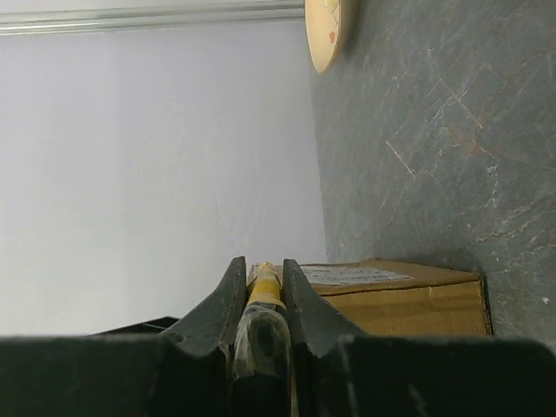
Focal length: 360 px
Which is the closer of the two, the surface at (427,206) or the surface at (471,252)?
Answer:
the surface at (471,252)
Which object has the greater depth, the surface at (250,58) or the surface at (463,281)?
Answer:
the surface at (250,58)
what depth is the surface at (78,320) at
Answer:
around 719 mm
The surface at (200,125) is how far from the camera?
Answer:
around 753 mm
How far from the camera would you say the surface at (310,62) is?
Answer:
around 692 mm
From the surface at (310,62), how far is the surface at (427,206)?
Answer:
around 507 mm
